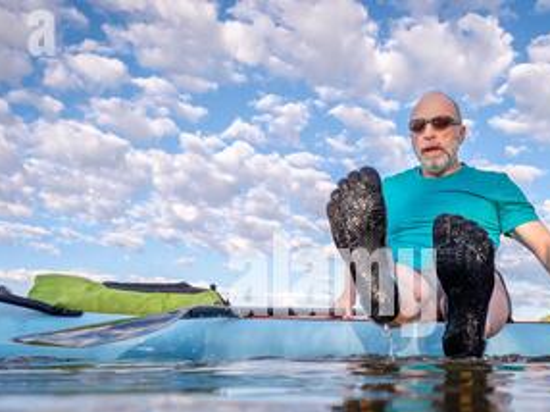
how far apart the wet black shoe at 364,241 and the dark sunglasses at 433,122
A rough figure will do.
About 0.5 m, straight-line.
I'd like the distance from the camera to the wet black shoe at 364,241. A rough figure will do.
1.7 m from the camera.
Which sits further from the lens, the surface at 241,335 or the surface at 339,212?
I think the surface at 241,335.
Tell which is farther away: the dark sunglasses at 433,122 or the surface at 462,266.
The farther one is the dark sunglasses at 433,122.
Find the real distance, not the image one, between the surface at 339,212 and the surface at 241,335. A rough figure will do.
approx 0.5 m
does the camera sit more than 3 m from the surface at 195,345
No
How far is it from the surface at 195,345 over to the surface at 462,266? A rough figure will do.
My estimate is 0.7 m.
